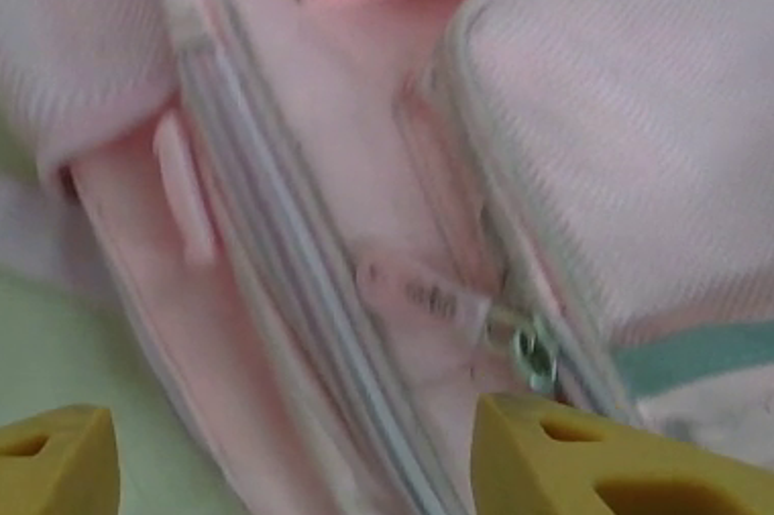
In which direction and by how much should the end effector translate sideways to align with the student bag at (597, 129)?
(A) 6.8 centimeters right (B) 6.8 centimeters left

(A) 6.8 centimeters right

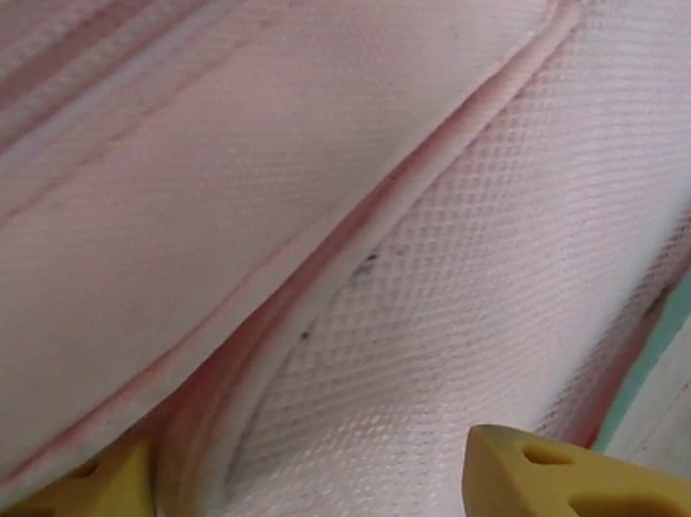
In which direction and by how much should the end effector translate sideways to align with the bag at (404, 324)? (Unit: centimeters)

1.5 centimeters right

